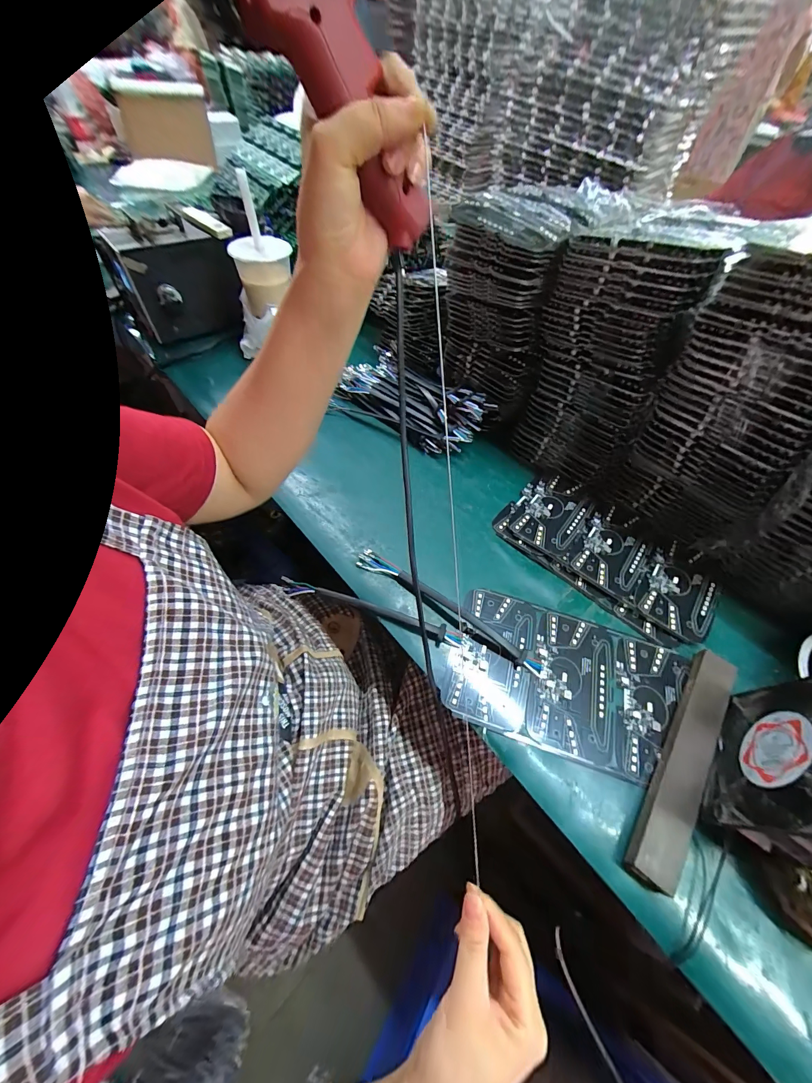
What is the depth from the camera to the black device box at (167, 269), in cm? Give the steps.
Edge pixels: (105, 266), (230, 231)
Actual size parallel to the image plane ≈ 20.0 cm
Size in pixels = √((230 − 105)² + (266 − 231)²) = 130 px
Focal length ≈ 360 px
Distance = focal length × actual size ÷ size in pixels = 360 × 20.0 ÷ 130 = 55.4 cm
